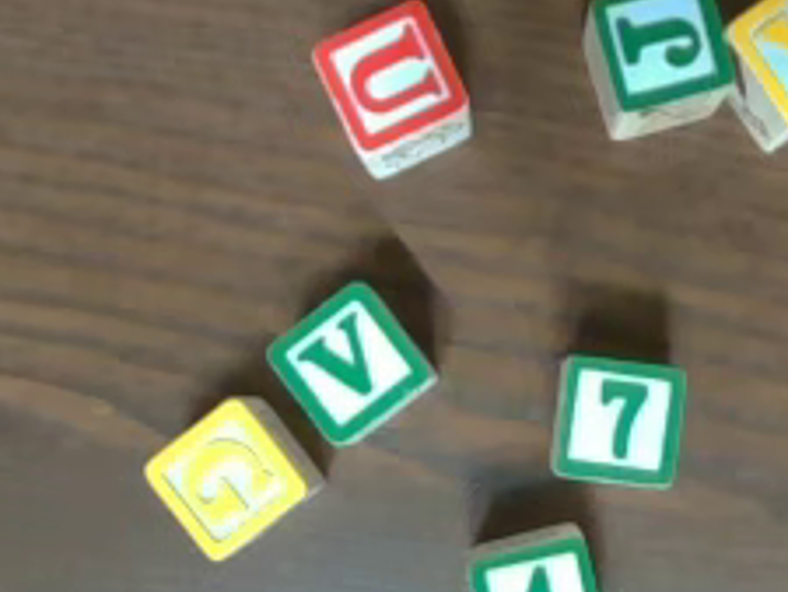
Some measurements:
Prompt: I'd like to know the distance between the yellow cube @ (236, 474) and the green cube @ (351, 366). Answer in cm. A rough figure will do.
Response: about 4 centimetres

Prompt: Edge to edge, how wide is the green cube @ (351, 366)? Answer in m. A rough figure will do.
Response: about 0.03 metres

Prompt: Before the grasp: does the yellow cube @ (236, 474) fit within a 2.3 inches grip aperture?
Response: yes

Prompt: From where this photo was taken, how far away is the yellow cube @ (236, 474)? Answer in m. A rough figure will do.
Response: about 0.28 metres

